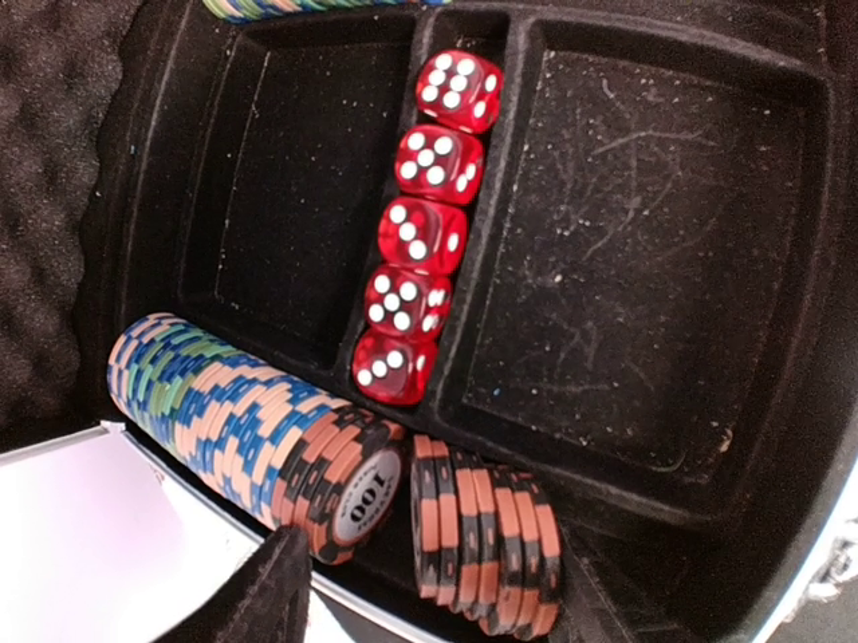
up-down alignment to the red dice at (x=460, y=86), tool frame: up by 4 in
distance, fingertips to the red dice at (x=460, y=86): 4 in
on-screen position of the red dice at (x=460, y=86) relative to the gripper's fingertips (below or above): above
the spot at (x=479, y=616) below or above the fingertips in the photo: below
